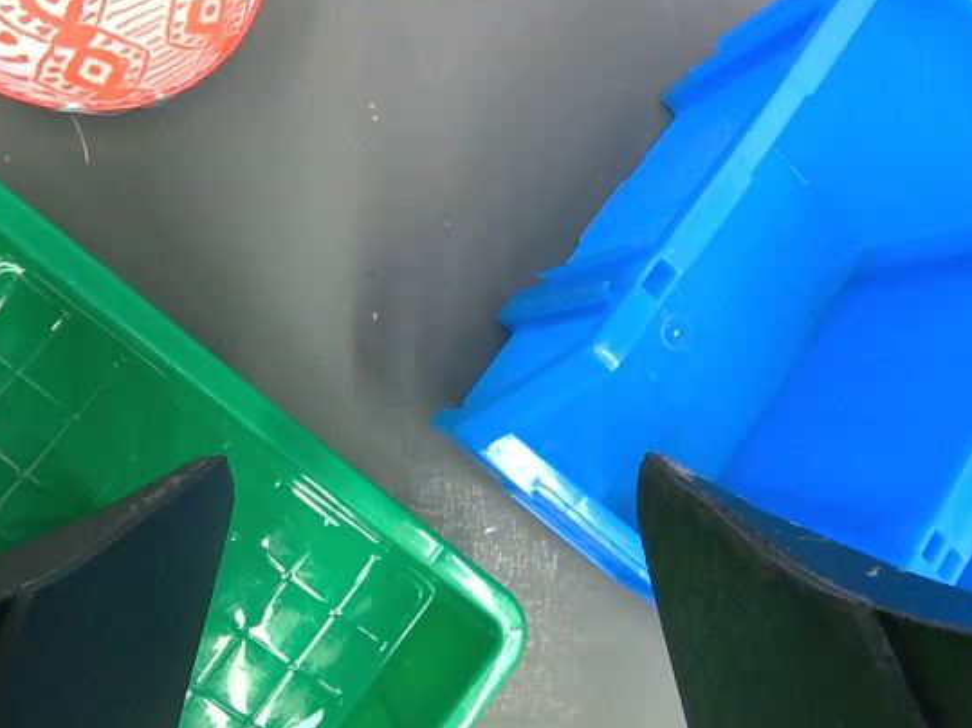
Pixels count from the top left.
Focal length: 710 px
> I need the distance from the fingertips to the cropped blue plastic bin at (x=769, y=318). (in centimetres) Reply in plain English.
Distance from the fingertips to the cropped blue plastic bin at (x=769, y=318): 26.9 centimetres.
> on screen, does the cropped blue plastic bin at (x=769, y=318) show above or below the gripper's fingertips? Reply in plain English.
In the image, the cropped blue plastic bin at (x=769, y=318) is above the gripper's fingertips.
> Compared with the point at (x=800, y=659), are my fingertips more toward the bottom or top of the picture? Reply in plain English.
The fingertips are closer to the top edge than the point at (x=800, y=659).
